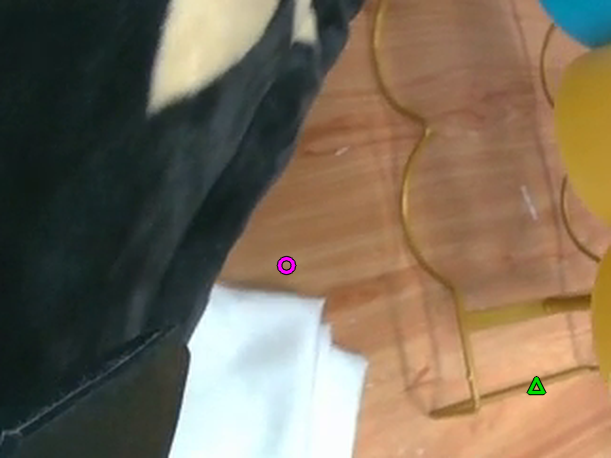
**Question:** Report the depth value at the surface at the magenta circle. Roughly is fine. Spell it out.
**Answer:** Forty-three centimetres.

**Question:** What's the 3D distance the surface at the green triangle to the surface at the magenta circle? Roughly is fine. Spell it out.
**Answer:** Twenty-one centimetres.

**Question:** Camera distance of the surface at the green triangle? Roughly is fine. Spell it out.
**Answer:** Fifty centimetres.

